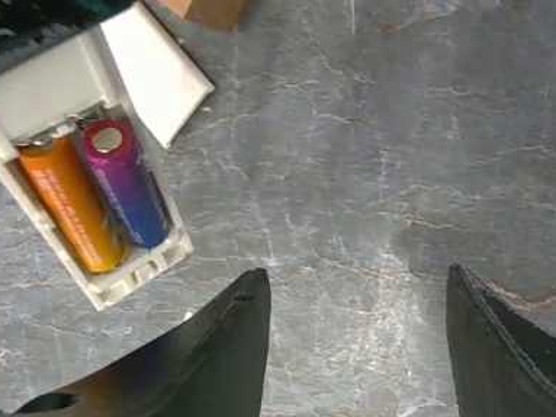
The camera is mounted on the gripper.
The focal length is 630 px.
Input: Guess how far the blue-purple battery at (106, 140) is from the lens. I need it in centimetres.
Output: around 12.5 centimetres
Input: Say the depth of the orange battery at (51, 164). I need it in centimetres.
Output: around 12.1 centimetres
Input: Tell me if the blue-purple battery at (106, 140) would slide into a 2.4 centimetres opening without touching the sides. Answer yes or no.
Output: yes
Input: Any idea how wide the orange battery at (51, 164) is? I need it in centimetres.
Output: around 1.0 centimetres
